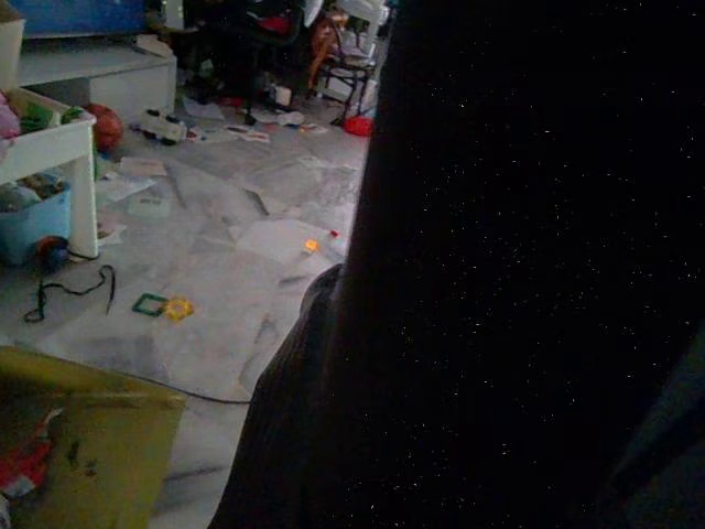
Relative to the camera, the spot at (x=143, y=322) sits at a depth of 110.3 cm.
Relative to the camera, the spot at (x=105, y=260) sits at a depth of 124.1 cm.
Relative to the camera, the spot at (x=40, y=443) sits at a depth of 54.1 cm.
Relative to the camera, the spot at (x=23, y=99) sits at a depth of 99.7 cm.
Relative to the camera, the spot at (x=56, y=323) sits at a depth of 103.3 cm.
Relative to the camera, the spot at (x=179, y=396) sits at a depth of 58.4 cm.
